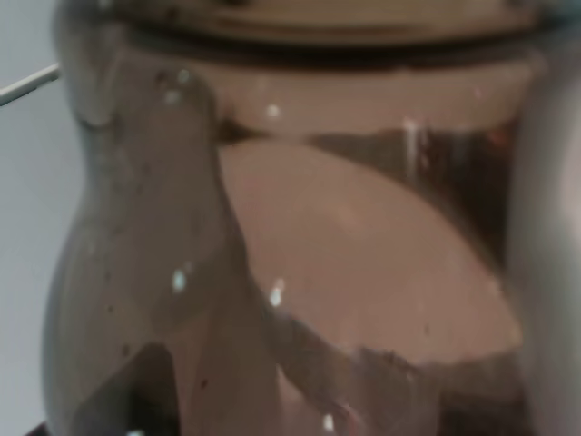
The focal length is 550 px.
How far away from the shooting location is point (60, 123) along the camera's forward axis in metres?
0.340

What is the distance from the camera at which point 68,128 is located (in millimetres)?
342

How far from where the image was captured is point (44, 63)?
34.0 centimetres

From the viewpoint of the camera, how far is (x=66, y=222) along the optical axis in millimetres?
332

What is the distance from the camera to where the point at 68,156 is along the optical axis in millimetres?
340

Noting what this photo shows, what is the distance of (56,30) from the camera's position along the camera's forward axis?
0.341m

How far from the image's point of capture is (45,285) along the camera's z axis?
0.323 metres

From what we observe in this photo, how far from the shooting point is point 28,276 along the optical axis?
322mm

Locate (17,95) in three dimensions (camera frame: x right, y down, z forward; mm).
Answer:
(-162, -71, 332)

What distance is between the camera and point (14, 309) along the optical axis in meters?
0.317
